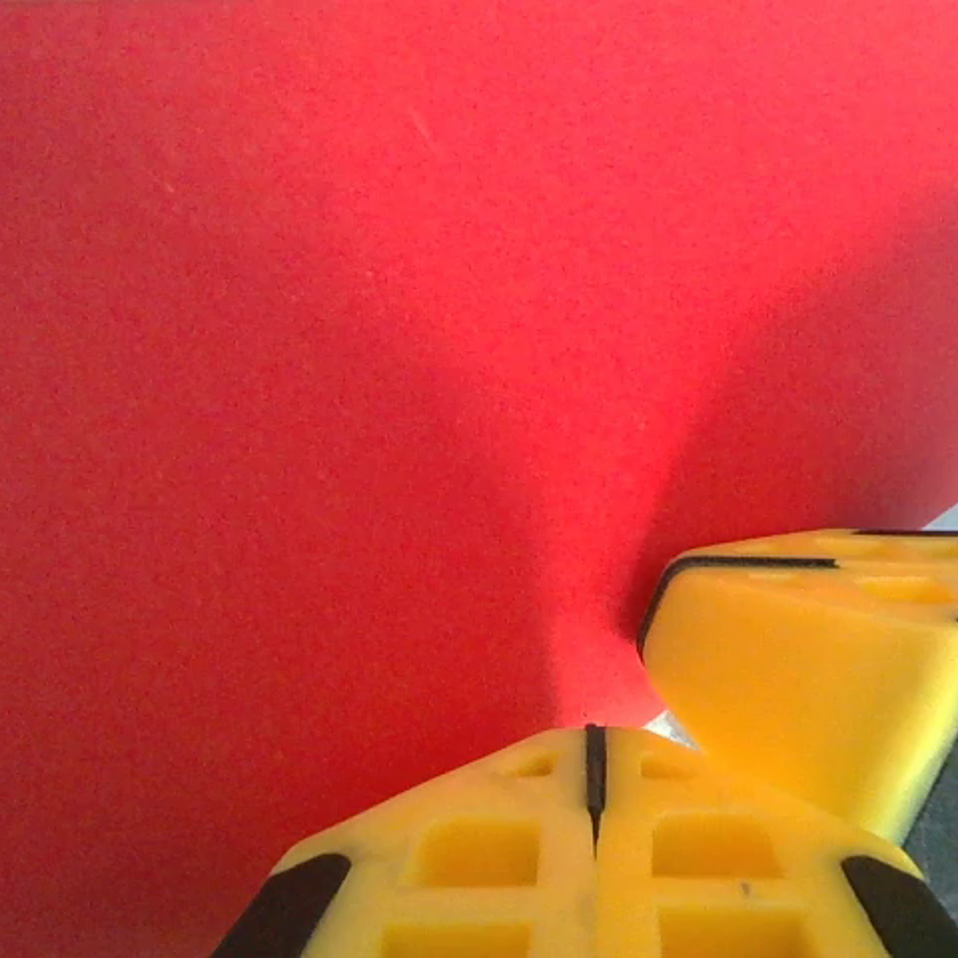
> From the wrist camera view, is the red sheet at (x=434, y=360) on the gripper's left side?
yes
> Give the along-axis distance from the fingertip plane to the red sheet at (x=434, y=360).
0.9 centimeters ahead.
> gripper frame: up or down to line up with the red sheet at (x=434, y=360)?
Go up.
